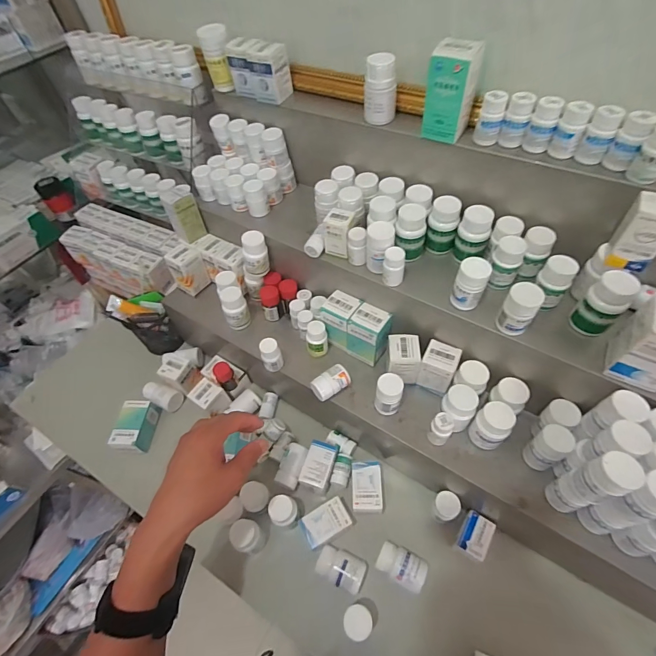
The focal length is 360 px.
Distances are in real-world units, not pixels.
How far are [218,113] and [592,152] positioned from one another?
515mm

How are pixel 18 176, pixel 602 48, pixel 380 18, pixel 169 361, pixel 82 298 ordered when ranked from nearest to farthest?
pixel 602 48, pixel 380 18, pixel 169 361, pixel 18 176, pixel 82 298

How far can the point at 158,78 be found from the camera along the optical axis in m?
0.579

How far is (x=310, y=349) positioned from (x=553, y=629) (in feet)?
1.489

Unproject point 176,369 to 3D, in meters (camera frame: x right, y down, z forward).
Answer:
(-0.258, 0.071, 0.619)

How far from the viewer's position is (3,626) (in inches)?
36.13

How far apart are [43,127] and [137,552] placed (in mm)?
1290

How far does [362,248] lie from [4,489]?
3.049 feet

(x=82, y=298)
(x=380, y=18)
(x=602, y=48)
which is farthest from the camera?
(x=82, y=298)

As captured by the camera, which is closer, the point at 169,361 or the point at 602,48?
the point at 602,48

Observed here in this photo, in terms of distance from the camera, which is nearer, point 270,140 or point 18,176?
point 270,140

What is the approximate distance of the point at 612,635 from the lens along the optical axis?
0.435 m

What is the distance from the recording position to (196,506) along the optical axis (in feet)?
1.126

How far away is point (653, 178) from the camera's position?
34.1 cm

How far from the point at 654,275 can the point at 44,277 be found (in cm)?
144.0

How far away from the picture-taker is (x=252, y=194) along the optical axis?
1.753 feet

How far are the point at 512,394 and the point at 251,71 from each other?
20.82 inches

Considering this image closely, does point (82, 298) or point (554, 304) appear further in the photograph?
point (82, 298)

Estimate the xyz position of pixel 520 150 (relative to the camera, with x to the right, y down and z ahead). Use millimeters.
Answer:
(209, -193, 395)

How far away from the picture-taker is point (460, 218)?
1.467 ft

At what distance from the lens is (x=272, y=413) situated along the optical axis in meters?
0.628

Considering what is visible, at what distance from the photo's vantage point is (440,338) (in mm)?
480

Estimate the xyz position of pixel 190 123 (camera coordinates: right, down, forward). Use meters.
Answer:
(-0.216, -0.323, 0.573)
